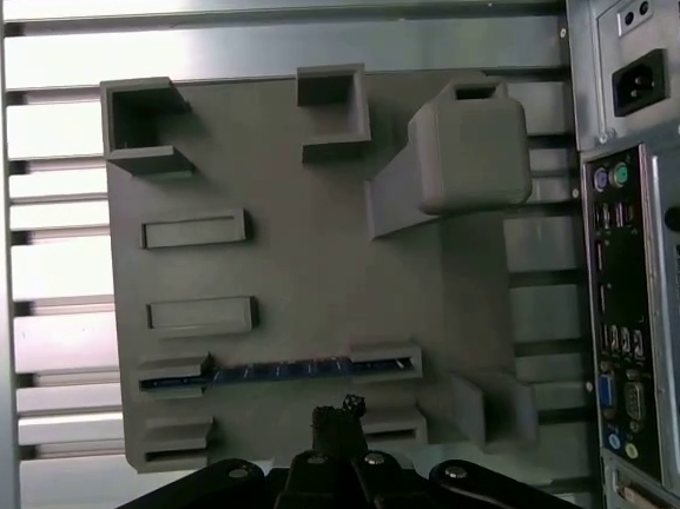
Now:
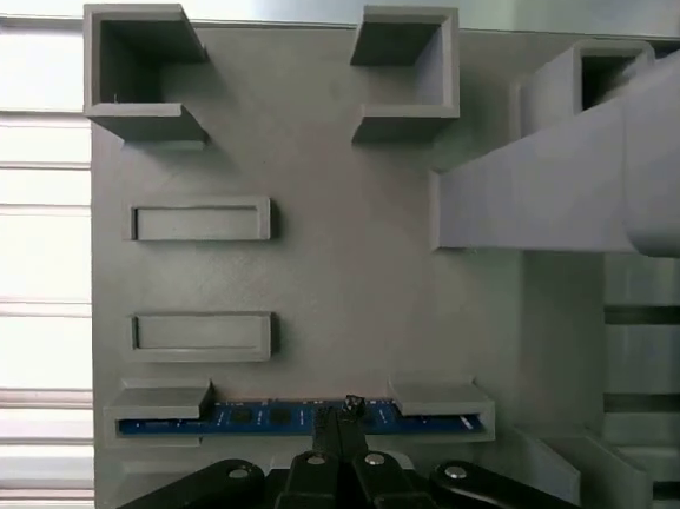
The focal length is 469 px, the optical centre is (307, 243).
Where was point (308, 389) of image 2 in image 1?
[283, 353]
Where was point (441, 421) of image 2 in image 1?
[381, 364]
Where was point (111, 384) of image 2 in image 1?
[133, 357]
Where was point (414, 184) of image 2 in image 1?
[352, 190]
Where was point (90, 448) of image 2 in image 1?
[119, 410]
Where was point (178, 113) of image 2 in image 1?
[171, 153]
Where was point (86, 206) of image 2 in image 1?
[106, 226]
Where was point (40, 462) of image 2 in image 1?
[81, 426]
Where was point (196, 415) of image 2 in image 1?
[198, 373]
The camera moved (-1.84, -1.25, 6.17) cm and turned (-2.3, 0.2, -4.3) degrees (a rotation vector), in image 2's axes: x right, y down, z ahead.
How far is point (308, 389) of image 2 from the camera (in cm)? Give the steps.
Match in image 1: (283, 353)
Lens distortion: small
Corrected for the turn = (283, 353) rotated by (2.3, -0.2, 4.3) degrees = (274, 331)
Parallax in y = 331 - 389 = -58 px
Pixels from centre = 331 - 243 = 88 px
Depth = (focal length * move down - pixels from centre * move ahead) / parallax = (469 * (-1.25) - 88 * 6.17) / (-58) = (-586.25 - 542.96) / (-58) = -1129.21 / (-58) = 19.5 cm
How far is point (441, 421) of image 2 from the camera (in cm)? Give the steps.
Match in image 1: (381, 364)
Lens distortion: small
Corrected for the turn = (381, 364) rotated by (2.3, -0.2, 4.3) degrees = (370, 349)
Parallax in y = 349 - 421 = -72 px
Pixels from centre = 349 - 243 = 106 px
Depth = (focal length * move down - pixels from centre * move ahead) / parallax = (469 * (-1.25) - 106 * 6.17) / (-72) = (-586.25 - 654.02) / (-72) = -1240.27 / (-72) = 17.2 cm
